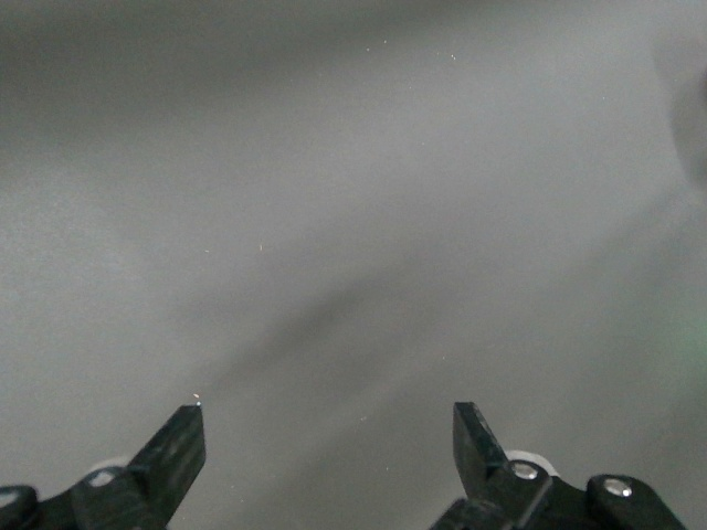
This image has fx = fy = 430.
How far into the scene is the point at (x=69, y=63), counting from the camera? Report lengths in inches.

~13.6 inches

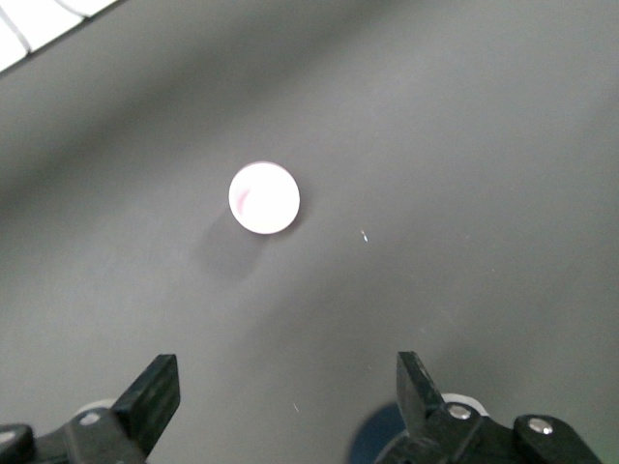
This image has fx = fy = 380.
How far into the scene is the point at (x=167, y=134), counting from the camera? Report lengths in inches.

~18.4 inches

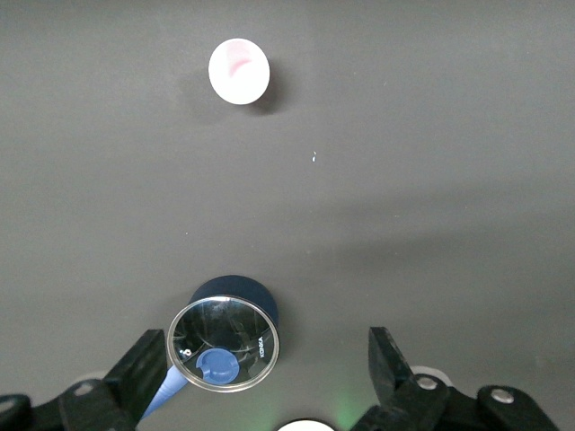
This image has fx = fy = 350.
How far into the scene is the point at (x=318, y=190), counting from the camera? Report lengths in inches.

~21.9 inches

